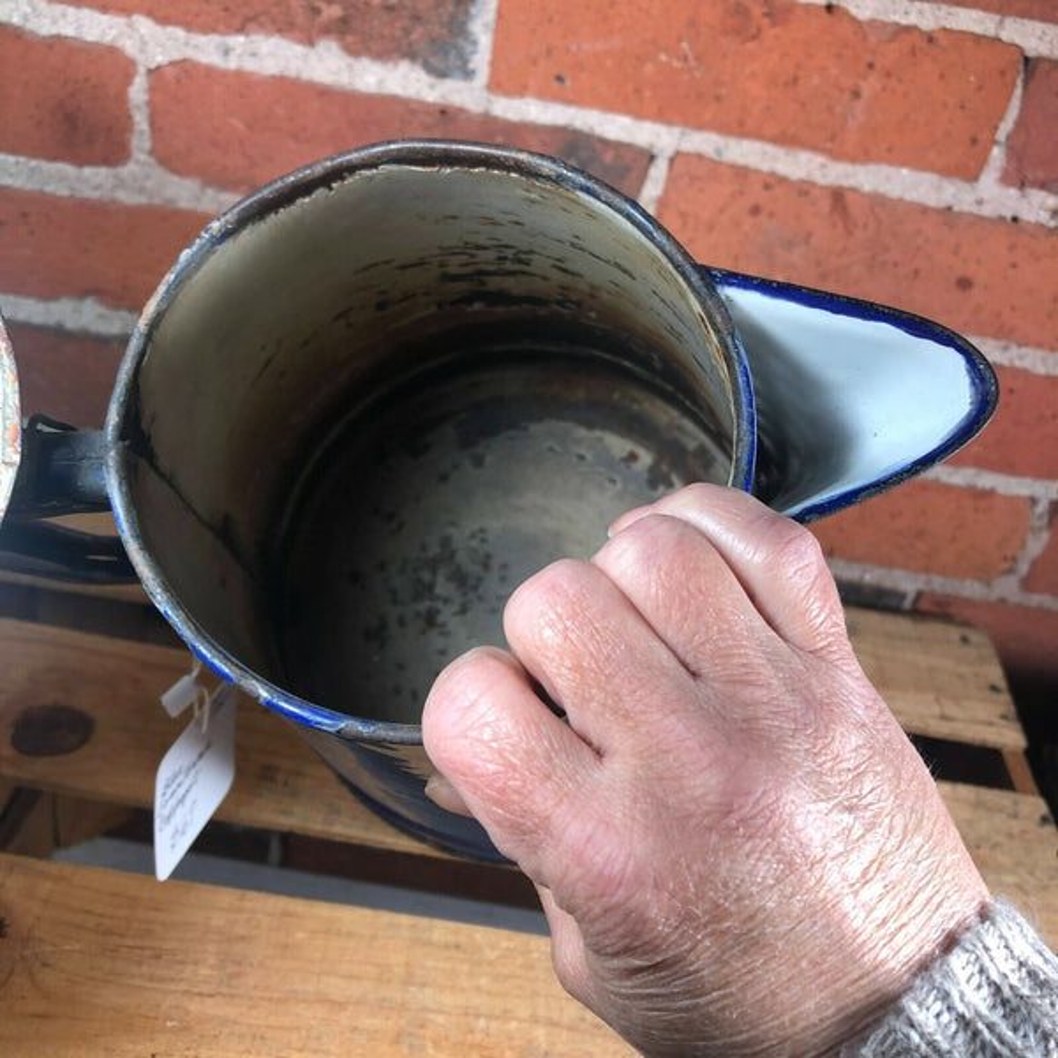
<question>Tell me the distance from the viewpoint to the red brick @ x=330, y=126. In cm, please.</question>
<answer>Roughly 75.6 centimetres.</answer>
